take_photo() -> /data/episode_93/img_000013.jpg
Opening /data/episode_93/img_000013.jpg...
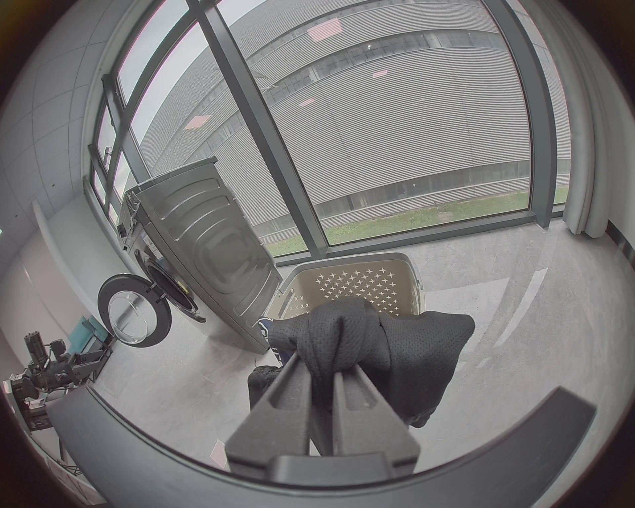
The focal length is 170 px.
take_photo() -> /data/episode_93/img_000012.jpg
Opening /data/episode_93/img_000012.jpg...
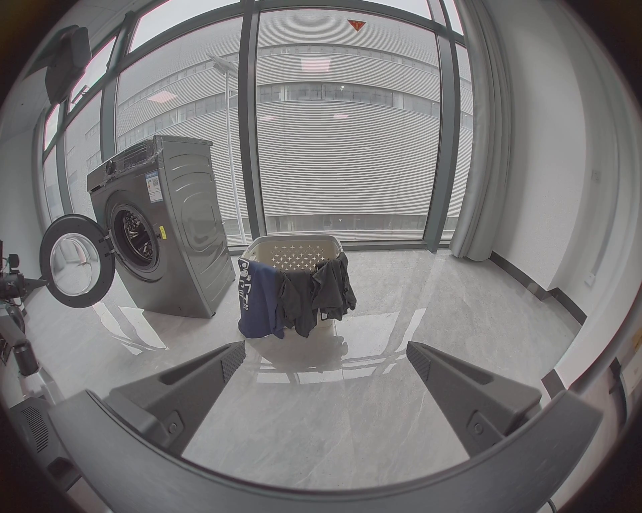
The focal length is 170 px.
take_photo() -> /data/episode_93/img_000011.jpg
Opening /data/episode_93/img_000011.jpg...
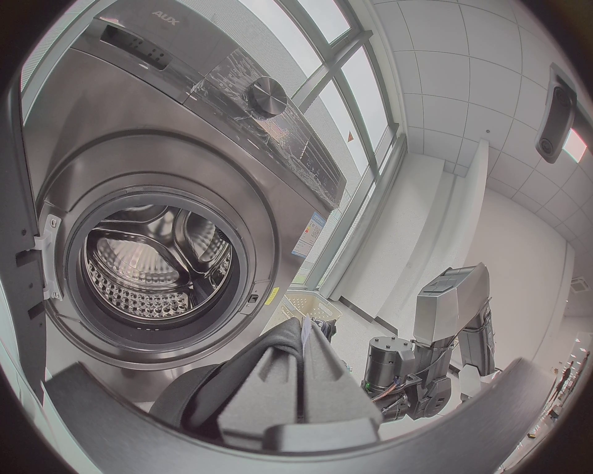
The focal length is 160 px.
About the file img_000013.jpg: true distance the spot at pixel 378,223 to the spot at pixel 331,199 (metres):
0.331
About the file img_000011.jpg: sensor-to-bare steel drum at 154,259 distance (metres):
0.407
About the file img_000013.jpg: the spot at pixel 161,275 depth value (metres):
0.691
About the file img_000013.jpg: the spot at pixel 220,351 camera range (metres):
0.838
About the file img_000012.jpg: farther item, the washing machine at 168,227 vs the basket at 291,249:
basket
